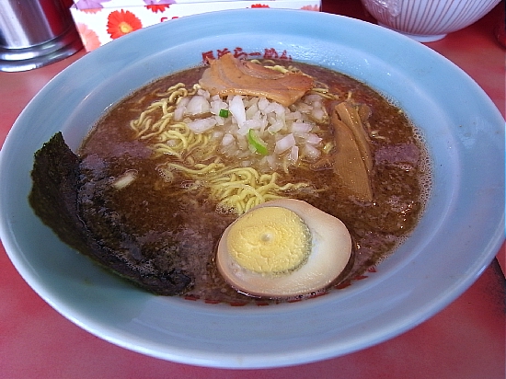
What's the grasp width for the halved boiled egg at column 283, row 249?
1.5 inches.
Tell me how far into the scene the sliced chashu pork at column 254, row 80 sits, measured from the camera.
12.7 inches.
What distance separates the sliced chashu pork at column 254, row 80 from the halved boiled egg at column 283, row 249?
4.7 inches.
Give the depth of the halved boiled egg at column 283, row 249 relative to the camera.
9.3 inches.
